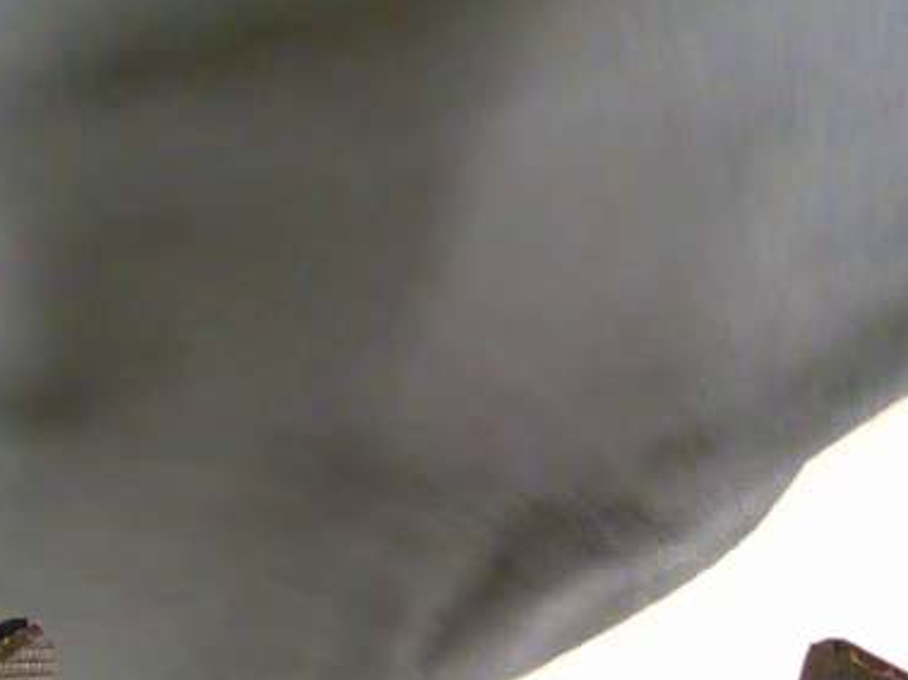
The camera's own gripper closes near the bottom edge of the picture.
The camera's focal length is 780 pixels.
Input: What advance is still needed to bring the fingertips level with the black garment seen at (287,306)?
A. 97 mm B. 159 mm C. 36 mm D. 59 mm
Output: A
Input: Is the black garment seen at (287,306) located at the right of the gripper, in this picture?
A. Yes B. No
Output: B
